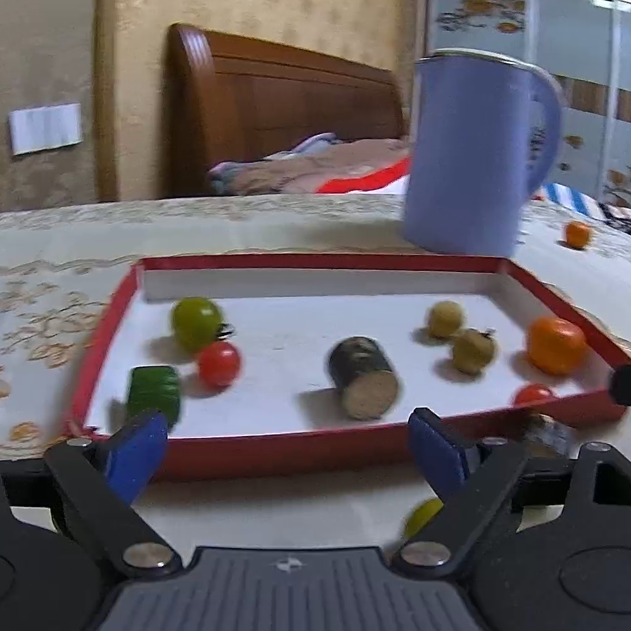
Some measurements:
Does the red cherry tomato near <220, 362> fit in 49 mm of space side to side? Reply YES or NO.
YES
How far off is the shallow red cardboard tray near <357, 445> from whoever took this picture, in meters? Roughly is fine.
Close to 0.20 m.
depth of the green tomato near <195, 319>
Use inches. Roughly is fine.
11 in from the camera.
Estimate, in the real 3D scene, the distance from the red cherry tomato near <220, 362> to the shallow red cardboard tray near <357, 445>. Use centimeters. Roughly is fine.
~9 cm
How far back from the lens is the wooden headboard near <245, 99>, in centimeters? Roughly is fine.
About 135 cm from the camera.
